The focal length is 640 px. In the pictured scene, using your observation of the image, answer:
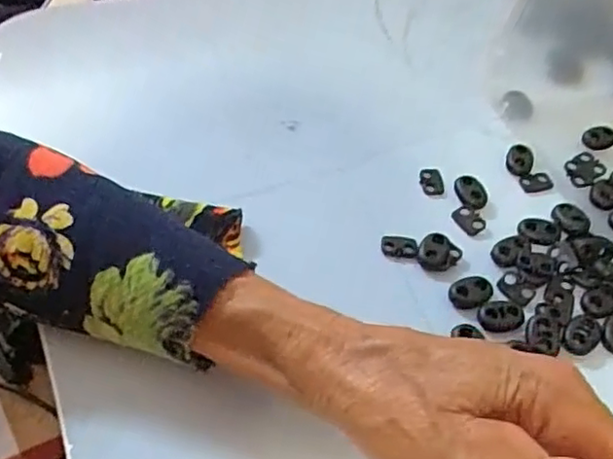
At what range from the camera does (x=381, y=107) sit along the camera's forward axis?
0.403 metres

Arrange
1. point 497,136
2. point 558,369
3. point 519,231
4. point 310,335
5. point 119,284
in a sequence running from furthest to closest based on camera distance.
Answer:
point 497,136
point 519,231
point 119,284
point 310,335
point 558,369

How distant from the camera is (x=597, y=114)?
15.87 inches

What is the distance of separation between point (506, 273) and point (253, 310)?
14.6 centimetres

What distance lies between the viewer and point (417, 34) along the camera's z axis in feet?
1.490

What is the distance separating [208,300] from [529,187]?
0.680ft

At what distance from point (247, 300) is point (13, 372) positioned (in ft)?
1.930

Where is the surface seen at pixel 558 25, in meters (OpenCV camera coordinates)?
(0.167, -0.135, 0.424)

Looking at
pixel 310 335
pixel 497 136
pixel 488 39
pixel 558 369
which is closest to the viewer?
pixel 558 369

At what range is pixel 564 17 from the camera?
420 millimetres

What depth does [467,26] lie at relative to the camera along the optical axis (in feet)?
1.511

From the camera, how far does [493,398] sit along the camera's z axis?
201 millimetres

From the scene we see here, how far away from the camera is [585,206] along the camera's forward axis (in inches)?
13.50

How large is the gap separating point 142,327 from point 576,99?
30.5 centimetres

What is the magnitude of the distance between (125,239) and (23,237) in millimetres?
42

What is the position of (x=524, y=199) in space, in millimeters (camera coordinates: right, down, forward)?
(120, -16, 353)

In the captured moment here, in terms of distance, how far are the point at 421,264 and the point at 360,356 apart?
115 mm

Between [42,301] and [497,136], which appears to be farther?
[497,136]

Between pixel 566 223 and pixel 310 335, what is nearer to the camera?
pixel 310 335

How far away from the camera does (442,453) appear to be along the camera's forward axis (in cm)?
19.2

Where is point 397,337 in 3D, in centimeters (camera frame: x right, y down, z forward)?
(3.1, 3.7, 22.0)

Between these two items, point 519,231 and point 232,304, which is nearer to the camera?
point 232,304

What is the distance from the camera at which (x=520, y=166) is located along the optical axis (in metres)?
0.364
